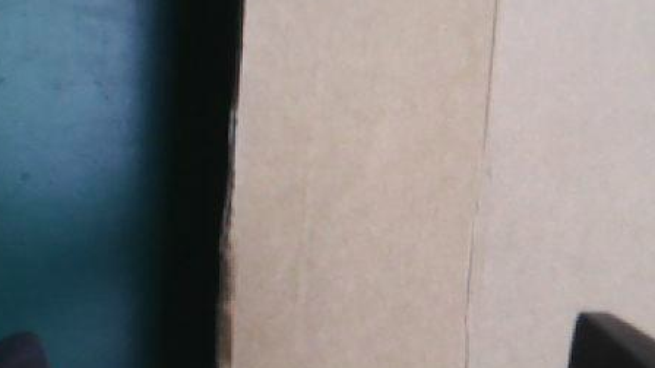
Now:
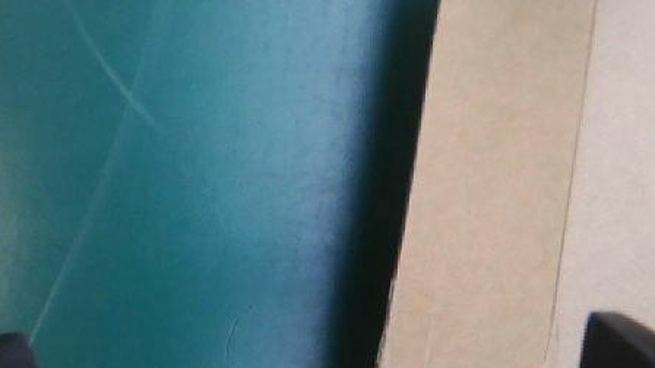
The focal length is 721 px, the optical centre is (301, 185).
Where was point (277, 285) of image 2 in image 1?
[75, 144]
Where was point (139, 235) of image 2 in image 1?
out of view
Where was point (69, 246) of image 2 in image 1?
out of view
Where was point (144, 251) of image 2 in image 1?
out of view
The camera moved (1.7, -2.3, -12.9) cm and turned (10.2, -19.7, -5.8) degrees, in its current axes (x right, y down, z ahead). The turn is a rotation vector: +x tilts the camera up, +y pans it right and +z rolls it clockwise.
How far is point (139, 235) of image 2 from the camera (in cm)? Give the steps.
Same point in image 1: out of view, so can't triangulate
Depth by eye ≈ 29.2 cm
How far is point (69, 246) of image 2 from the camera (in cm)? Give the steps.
Same point in image 1: out of view, so can't triangulate
Depth by eye ≈ 28.7 cm
